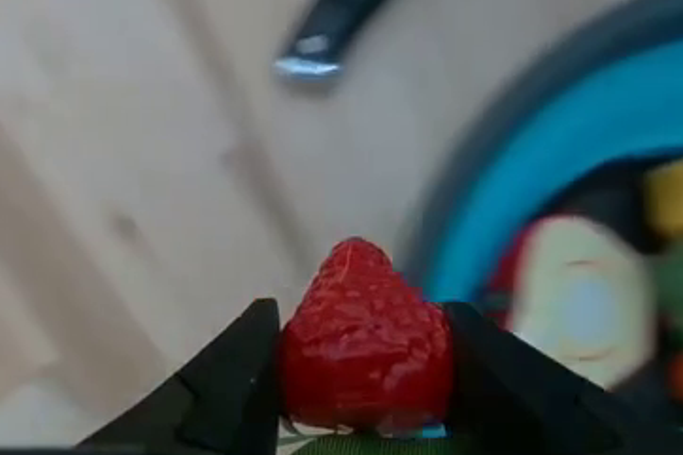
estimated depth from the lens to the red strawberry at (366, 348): 8.9 centimetres
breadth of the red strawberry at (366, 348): 2.5 centimetres
